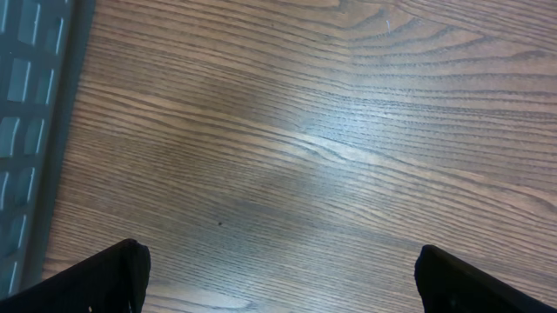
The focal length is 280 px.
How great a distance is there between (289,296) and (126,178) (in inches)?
7.28

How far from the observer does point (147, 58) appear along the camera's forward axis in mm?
248

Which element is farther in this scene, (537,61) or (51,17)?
(537,61)

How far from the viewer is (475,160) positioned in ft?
0.833

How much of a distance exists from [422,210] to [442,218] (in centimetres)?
2.0

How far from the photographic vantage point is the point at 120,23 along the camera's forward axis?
0.246 m

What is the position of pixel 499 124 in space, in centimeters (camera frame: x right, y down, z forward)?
(19.7, -3.0, 25.2)

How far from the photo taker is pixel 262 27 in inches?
9.68

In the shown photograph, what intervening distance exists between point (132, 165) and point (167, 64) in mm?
96

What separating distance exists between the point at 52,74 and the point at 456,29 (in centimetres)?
34.6

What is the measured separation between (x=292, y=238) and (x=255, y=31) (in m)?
0.188

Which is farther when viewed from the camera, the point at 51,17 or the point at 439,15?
the point at 439,15

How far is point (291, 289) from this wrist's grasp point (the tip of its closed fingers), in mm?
190

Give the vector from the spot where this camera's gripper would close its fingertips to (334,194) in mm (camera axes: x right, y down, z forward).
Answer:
(50, 0, 161)

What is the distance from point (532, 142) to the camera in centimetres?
25.3

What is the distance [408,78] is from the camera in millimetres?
249

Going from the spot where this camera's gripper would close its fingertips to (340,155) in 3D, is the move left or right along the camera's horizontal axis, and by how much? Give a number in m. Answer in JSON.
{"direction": "right", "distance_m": 0.055}

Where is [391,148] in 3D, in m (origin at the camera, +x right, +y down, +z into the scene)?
(0.100, -0.008, 0.253)

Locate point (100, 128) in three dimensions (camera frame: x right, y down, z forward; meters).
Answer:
(-0.162, -0.027, 0.253)

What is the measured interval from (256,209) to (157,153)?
0.334 ft

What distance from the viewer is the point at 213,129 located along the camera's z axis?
0.828 ft

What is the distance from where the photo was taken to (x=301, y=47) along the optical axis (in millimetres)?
247

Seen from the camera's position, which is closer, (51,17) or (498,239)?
(51,17)

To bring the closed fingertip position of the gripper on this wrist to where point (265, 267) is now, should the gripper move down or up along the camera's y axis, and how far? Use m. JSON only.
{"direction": "down", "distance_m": 0.068}

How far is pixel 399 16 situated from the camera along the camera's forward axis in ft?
0.804
